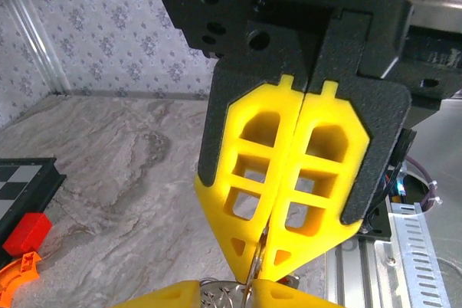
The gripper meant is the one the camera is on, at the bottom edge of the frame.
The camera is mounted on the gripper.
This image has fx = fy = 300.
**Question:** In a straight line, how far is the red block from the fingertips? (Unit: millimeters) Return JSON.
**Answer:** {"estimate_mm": 415}

